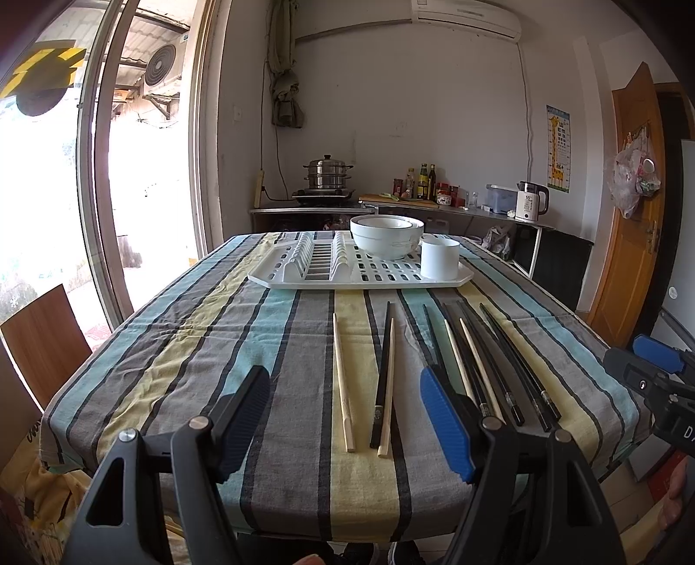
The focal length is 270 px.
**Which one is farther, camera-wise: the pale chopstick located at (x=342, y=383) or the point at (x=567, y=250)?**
The point at (x=567, y=250)

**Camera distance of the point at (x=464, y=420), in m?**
0.075 m

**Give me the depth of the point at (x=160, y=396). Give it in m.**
0.197 m

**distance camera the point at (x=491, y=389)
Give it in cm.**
21.5 cm

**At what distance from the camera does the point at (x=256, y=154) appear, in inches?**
54.9 in

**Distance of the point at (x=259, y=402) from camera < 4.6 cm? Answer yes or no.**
No

